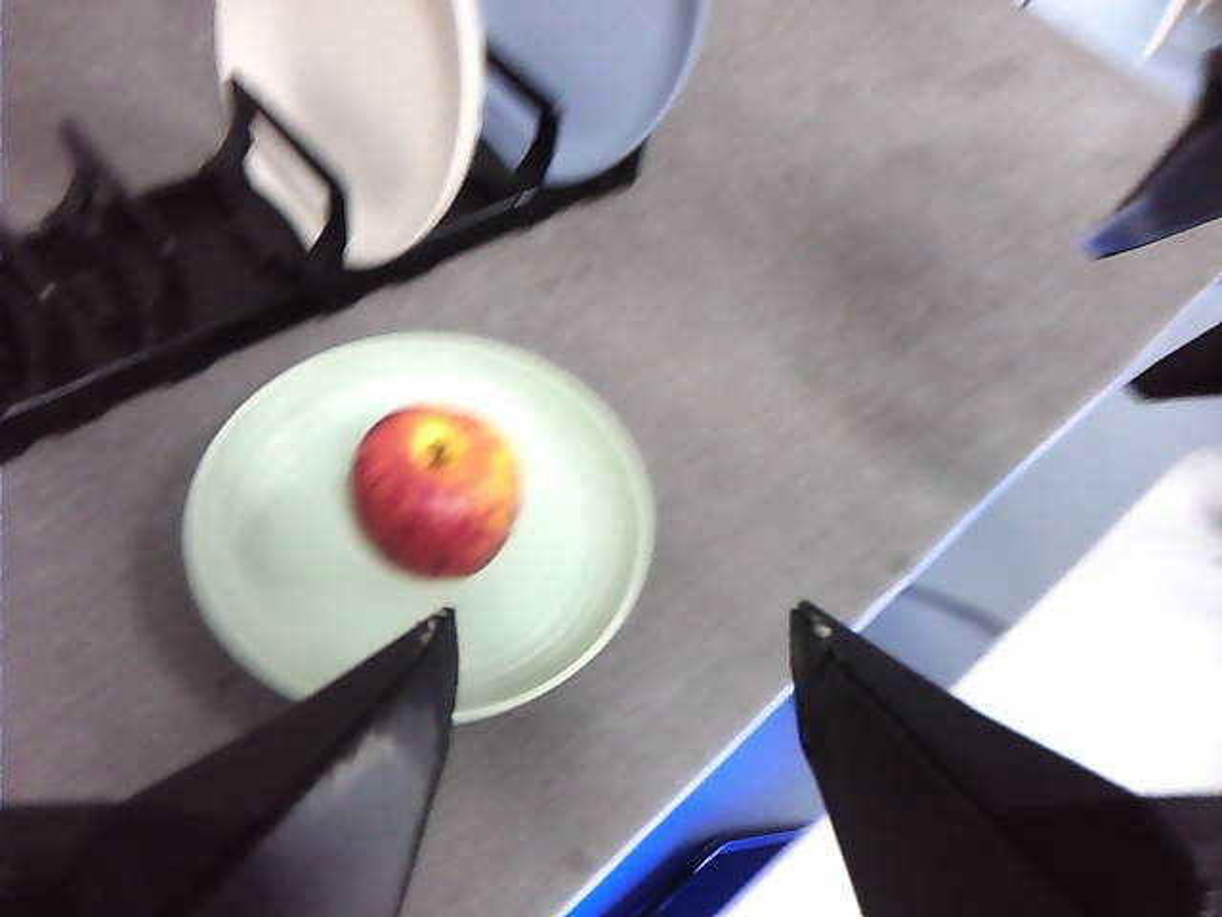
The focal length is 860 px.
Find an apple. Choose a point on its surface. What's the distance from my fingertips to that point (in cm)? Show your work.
Where the fingertips would meet: pixel (624, 634), depth ≈ 13.3 cm
Apple: pixel (436, 491), depth ≈ 34.9 cm
Forward = object depth − fingertip depth = 34.9 − 13.3 = 21.6 cm
Right of the fingertips ≈ -7.6 cm
Down from the fingertips ≈ -1.4 cm
Straight-line distance = √(forward² + right² + down²) = √(21.6² + (-7.6)² + (-1.4)²) = 22.9 cm
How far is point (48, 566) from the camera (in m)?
0.373
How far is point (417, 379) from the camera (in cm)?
44.1
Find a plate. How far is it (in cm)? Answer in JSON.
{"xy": [266, 572], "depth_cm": 38.1}
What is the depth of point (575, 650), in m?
0.374
